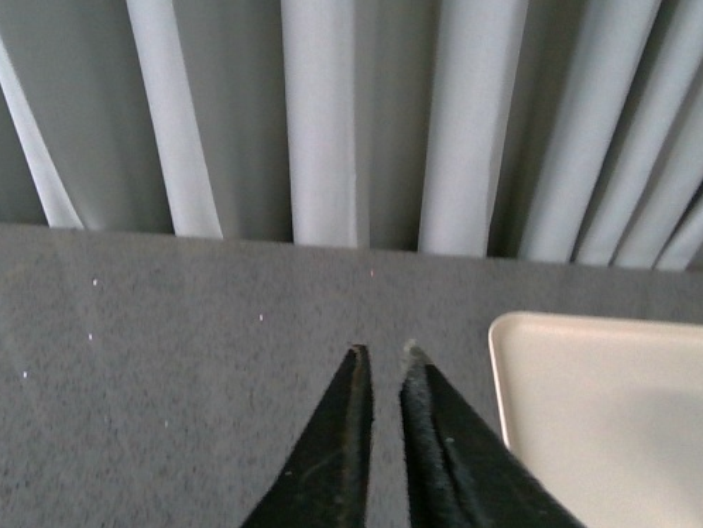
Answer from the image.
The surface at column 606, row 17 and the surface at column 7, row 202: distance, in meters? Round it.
~0.61 m
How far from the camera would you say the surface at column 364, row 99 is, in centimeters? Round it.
~47 cm
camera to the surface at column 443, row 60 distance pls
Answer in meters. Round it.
~0.46 m
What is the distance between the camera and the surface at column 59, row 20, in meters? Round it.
~0.46 m
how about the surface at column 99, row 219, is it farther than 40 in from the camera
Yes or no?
No
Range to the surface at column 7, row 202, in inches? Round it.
~24 in
